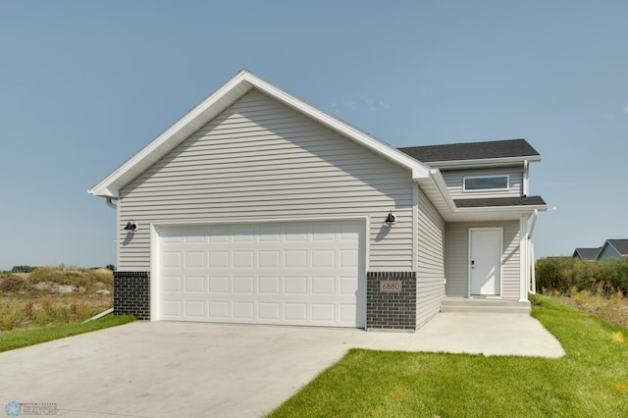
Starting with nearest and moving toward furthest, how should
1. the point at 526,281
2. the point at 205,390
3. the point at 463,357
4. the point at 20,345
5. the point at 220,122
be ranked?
1. the point at 205,390
2. the point at 463,357
3. the point at 20,345
4. the point at 220,122
5. the point at 526,281

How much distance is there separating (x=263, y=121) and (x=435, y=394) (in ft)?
23.1

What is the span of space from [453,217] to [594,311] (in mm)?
5722

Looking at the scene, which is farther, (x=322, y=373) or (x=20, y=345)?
(x=20, y=345)

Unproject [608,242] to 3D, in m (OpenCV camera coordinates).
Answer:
(28.17, 3.23, 42.22)

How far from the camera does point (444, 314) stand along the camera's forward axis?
12570 mm

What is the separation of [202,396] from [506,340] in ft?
18.2

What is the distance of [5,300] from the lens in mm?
15234

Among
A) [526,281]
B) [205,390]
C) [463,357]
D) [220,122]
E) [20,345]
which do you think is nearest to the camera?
[205,390]

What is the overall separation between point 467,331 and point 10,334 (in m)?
9.38

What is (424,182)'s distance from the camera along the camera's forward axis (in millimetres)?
9031

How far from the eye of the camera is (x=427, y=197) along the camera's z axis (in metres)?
10.4

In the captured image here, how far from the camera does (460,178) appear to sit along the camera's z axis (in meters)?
15.9

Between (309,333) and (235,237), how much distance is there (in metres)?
2.87

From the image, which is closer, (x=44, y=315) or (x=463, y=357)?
(x=463, y=357)

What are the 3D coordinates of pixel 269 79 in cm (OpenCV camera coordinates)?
(-98, -283, 970)

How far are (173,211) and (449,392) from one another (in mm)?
7763

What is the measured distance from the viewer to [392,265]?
29.3 ft

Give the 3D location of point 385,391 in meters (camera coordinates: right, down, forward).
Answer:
(0.76, 1.94, 4.69)

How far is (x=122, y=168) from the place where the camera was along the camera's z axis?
10.4 metres

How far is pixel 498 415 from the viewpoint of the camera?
4.10 meters

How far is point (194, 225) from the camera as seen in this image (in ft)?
34.4

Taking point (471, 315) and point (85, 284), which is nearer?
point (471, 315)
